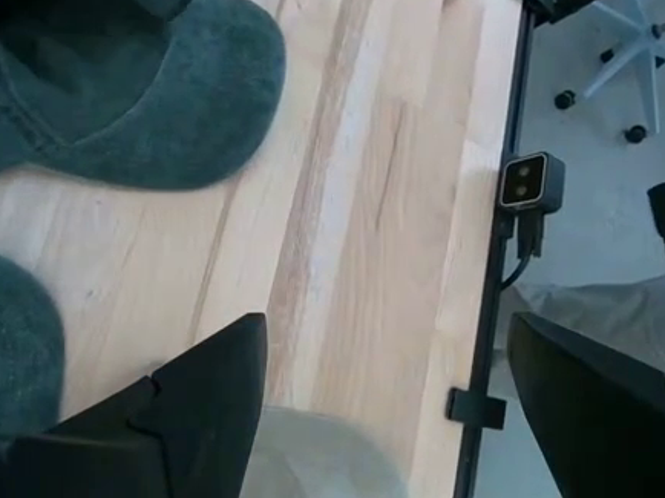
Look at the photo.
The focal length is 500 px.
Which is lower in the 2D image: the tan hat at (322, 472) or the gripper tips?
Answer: In the 2D image, the tan hat at (322, 472) appears lower than the gripper tips.
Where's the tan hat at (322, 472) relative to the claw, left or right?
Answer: Left, I think.
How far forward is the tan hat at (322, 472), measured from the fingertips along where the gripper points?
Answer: Looks like 140 mm.
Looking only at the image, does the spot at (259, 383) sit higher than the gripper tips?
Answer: No.
